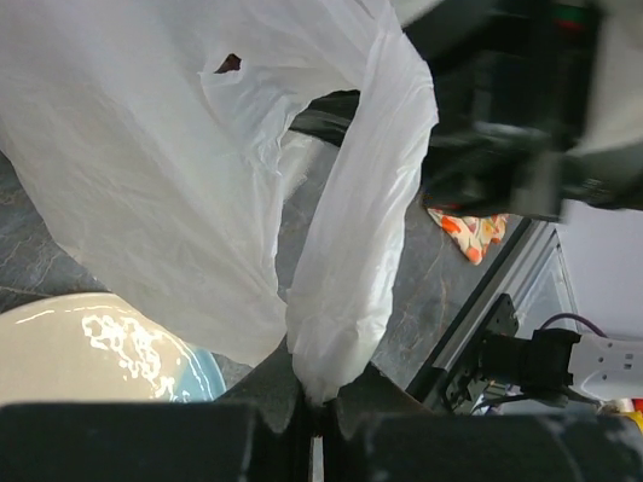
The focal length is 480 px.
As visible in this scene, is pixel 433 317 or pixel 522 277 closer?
pixel 433 317

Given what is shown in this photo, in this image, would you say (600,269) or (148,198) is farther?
(600,269)

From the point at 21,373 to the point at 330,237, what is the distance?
0.27 m

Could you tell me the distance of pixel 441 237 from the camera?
58.6 centimetres

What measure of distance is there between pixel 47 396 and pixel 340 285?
0.897 ft

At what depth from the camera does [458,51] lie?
0.461 ft

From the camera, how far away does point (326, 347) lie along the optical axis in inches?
3.53

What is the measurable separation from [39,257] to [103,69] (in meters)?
0.17

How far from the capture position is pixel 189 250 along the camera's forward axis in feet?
0.59

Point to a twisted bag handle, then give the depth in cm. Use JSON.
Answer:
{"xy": [353, 245], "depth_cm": 8.9}

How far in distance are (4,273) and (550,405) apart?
575mm

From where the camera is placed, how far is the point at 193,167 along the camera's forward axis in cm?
17.3

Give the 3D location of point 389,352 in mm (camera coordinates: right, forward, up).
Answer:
(75, 518, -123)

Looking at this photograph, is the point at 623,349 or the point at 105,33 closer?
the point at 105,33

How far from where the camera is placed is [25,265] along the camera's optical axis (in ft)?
0.93

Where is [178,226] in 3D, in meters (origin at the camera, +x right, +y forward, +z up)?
(-0.055, 0.181, 0.005)

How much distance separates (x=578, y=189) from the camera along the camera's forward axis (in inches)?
6.35

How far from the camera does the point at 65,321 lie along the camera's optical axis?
291 mm
